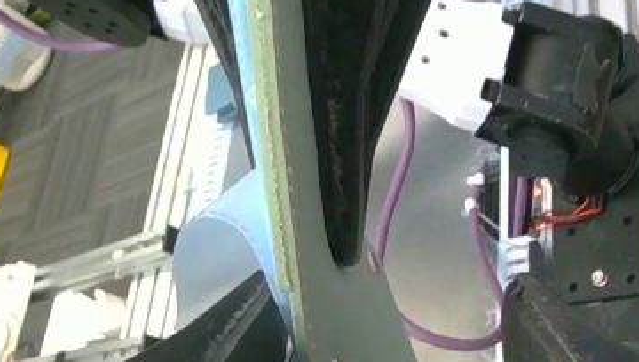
[request] Camera-to-point at (236,304) range?
[A] 850 mm [B] 233 mm [C] 122 mm [D] 445 mm
[reply] C
[request] Let me know the depth of the point at (377,299).
[A] 164 mm [B] 340 mm [C] 79 mm
[reply] A
[request] How much distance separates the camera from the point at (34,359)?
[A] 497 mm [B] 2940 mm [C] 1626 mm [D] 899 mm
[reply] D
